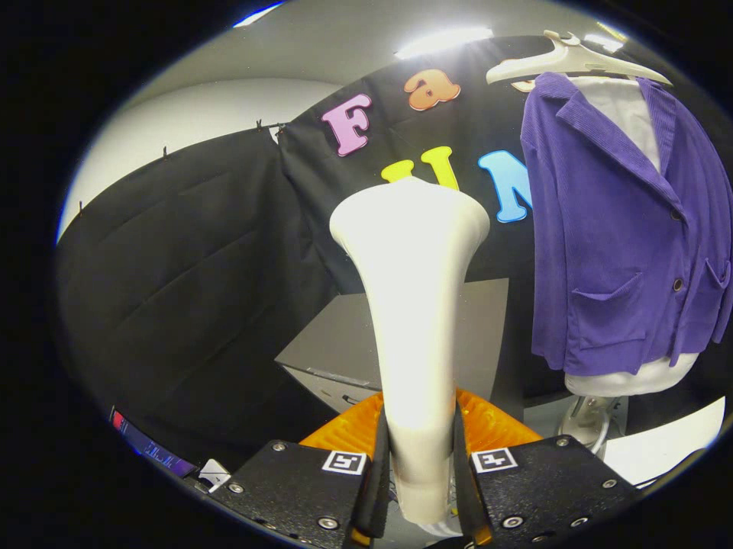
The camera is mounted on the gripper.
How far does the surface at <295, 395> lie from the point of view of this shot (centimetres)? roughly 107.4 cm
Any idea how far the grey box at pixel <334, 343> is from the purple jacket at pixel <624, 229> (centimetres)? roughly 60.2 cm
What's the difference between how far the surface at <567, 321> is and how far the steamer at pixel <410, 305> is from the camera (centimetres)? roughly 21.7 cm
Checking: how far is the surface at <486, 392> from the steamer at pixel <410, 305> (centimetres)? roughly 25.5 cm
